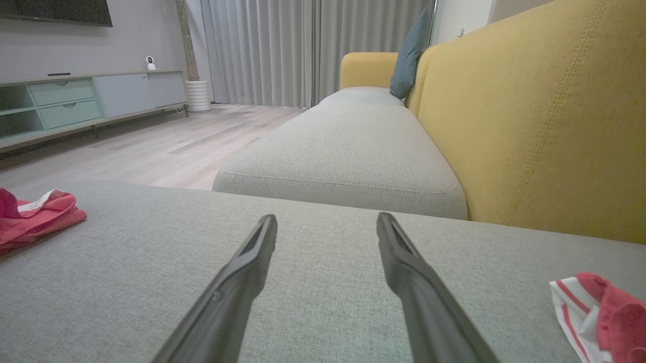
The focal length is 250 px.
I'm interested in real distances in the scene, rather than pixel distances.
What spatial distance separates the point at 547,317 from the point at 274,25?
12.887ft

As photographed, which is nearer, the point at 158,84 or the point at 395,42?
the point at 158,84

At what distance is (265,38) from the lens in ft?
10.758

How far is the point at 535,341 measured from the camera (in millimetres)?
158

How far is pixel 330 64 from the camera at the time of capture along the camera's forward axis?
129.40 inches

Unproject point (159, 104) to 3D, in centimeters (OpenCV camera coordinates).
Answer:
(-162.3, -97.0, 243.3)

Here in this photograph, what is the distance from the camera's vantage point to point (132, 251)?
23.6 cm

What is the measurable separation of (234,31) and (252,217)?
396.9 cm

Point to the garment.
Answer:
[36,216]

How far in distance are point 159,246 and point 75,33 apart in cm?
289.6

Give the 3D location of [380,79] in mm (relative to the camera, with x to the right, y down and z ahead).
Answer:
(568, -1226, 2470)

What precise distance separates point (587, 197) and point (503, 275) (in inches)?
11.20

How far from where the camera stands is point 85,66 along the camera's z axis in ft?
6.694

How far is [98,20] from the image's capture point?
6.566ft

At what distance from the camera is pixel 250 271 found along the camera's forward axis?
8.0cm

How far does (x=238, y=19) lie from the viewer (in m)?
3.239

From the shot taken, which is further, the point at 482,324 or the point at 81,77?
the point at 81,77

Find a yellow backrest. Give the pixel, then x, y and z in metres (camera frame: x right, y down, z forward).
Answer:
(530, 126), at (0.310, -0.113, 0.364)

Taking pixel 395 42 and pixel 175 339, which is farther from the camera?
pixel 395 42
